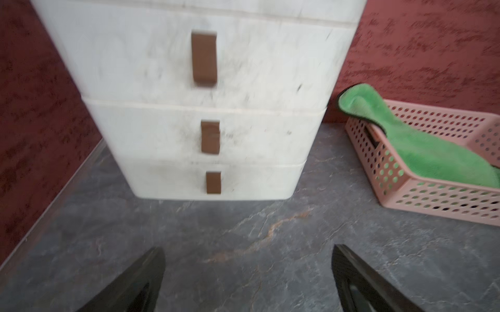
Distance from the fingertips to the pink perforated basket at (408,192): 29.8 centimetres.
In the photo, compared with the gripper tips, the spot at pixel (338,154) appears higher.
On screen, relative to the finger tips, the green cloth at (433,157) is higher.
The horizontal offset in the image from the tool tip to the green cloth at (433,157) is 36.2 centimetres right.
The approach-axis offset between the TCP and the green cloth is 24.0 centimetres.
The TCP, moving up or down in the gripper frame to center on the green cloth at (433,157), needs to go 7.1 centimetres down.
